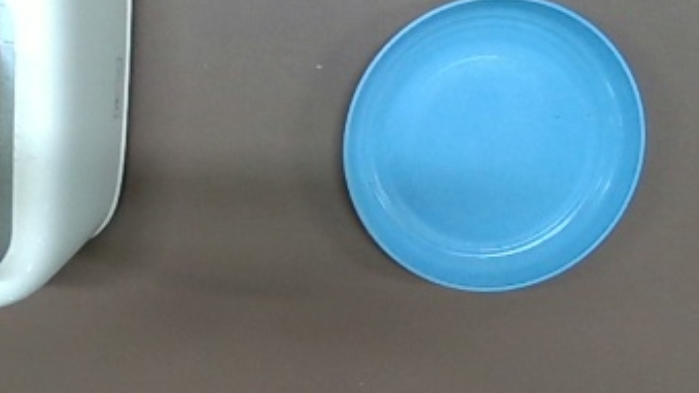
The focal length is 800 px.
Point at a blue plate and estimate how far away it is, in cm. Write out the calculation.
Position in the image: (493, 133)
Opposite edges: (344, 143), (644, 143)
Apparent size = 644 - 344 = 300 px
Real size ≈ 19.8 cm
Depth = focal length × real size / apparent size = 800 × 19.8 / 300 = 52.8 cm
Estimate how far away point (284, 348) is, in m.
0.585
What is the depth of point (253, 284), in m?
0.575
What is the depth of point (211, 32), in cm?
53.7
